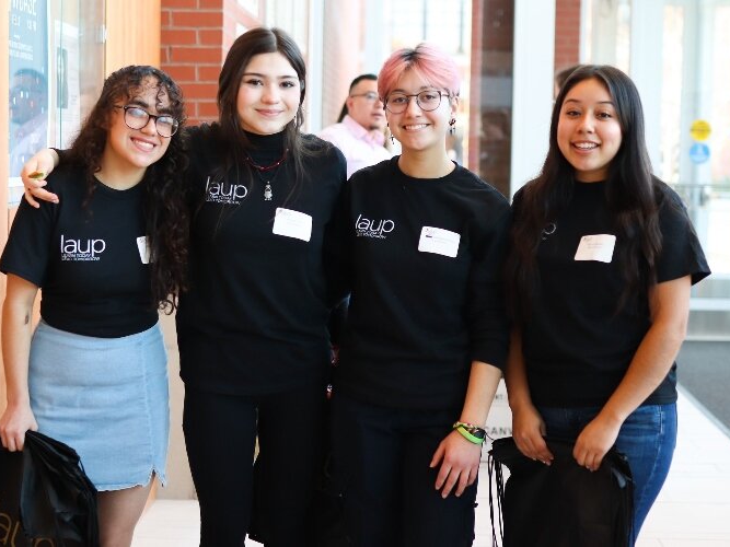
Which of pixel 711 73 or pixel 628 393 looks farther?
pixel 711 73

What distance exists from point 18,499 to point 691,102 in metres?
7.83

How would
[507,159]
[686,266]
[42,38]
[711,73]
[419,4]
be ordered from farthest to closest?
[711,73] → [419,4] → [507,159] → [42,38] → [686,266]

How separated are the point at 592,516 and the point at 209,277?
3.40 ft

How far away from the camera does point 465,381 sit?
2375 mm

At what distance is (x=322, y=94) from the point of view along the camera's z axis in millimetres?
7633

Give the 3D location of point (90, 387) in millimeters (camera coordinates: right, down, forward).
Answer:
(-635, 265, 2384)

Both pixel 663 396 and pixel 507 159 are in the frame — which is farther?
pixel 507 159

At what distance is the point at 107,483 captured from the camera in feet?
8.07

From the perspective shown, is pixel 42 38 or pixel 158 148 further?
pixel 42 38

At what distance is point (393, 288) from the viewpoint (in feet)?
7.69

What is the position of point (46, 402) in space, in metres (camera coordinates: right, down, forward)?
(-0.73, 0.29, 2.36)

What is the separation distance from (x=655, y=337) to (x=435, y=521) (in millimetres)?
644

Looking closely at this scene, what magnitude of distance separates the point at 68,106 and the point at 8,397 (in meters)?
1.59

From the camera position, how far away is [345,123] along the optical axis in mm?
5258

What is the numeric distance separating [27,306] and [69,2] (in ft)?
5.20

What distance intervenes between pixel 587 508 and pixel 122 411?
1.09 metres

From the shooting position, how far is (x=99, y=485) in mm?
2455

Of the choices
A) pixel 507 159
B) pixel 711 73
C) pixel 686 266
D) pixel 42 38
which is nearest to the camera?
pixel 686 266

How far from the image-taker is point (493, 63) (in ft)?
20.1

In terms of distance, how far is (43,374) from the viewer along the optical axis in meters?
2.36

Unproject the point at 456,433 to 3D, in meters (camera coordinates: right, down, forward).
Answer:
(0.21, 0.36, 2.33)

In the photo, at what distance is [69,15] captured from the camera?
3.51m
